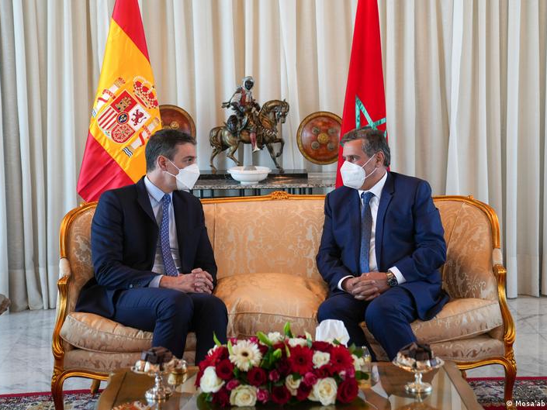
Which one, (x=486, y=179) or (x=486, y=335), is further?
(x=486, y=179)

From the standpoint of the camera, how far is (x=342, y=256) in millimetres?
3350

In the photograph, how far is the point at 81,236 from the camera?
132 inches

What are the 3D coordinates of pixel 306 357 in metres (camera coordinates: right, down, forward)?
(0.09, 0.43, 2.04)

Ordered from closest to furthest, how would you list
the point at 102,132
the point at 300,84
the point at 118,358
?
1. the point at 118,358
2. the point at 102,132
3. the point at 300,84

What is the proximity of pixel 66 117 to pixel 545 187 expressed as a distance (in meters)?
3.34

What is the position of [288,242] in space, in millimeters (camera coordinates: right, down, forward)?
(73, 185, 3599)

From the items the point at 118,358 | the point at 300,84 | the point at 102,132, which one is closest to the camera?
the point at 118,358

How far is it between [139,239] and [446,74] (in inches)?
109

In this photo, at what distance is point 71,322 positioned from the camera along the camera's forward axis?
9.83 ft

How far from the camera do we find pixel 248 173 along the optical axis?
4478mm

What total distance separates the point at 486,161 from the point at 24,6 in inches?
128

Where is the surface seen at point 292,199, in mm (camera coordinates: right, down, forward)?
(100, -28, 3706)

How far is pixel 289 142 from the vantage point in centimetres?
496

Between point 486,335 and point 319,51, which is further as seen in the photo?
point 319,51

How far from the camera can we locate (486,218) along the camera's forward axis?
340 cm

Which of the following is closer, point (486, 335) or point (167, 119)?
point (486, 335)

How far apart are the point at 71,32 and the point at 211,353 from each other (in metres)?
3.29

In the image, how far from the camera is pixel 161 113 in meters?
4.75

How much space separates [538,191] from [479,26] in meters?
1.23

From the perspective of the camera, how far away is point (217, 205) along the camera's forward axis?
12.0 feet

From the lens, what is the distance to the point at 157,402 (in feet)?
7.18

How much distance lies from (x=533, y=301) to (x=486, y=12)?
205 centimetres
